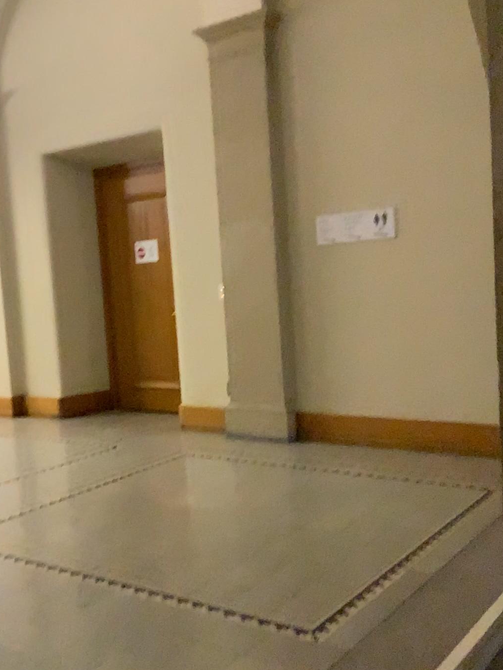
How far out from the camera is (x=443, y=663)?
264cm

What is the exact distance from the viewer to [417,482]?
497 centimetres

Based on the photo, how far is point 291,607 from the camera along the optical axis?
10.4 feet

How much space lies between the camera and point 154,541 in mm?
3968

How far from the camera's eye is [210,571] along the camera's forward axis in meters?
3.58

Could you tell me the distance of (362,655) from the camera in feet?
8.95

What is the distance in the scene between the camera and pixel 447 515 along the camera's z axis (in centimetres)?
418

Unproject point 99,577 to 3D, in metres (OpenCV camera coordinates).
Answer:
(-0.69, 1.10, 3.51)

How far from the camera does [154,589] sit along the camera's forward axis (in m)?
3.38

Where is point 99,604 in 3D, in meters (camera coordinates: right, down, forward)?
(-0.64, 1.12, 3.25)

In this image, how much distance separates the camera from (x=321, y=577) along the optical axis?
348cm
